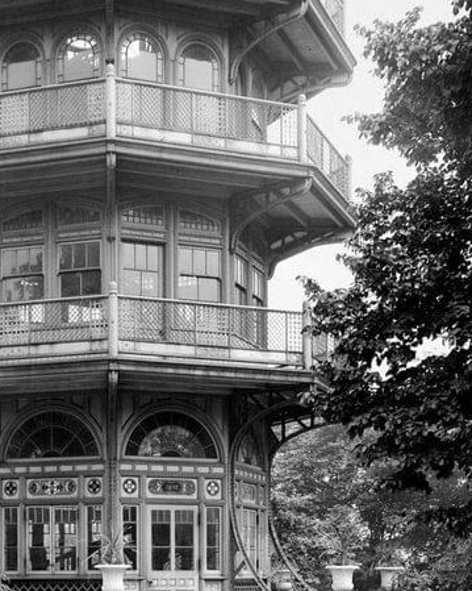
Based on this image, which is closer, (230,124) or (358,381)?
(358,381)

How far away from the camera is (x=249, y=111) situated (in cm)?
2783

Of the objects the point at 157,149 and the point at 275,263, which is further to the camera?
the point at 275,263

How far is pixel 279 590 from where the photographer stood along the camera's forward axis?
26.6 m

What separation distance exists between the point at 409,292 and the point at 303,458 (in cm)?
3054

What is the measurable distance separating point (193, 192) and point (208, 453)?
16.4 feet

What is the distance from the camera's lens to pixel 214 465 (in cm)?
2619

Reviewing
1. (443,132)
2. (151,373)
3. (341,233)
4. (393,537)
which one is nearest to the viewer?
(443,132)

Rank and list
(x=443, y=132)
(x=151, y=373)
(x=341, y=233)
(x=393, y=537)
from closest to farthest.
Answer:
(x=443, y=132)
(x=151, y=373)
(x=341, y=233)
(x=393, y=537)

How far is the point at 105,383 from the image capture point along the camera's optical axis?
24727 millimetres

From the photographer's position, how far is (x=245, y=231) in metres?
28.6

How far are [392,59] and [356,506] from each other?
3277 centimetres

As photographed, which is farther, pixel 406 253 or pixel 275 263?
pixel 275 263

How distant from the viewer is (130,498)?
25156 mm

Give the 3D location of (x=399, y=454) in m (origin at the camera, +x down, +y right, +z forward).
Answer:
(1.75, 1.79, 15.51)

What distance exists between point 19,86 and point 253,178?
16.6ft

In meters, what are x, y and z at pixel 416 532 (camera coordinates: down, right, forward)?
(7.77, 5.90, 46.36)

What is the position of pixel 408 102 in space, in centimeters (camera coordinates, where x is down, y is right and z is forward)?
(-213, 189, 1511)

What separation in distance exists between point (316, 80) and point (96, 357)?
33.2ft

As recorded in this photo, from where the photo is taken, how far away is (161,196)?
2637 centimetres

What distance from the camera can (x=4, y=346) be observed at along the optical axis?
24.4 meters

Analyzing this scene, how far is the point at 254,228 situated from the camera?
95.7 feet

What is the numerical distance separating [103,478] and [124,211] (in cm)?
503
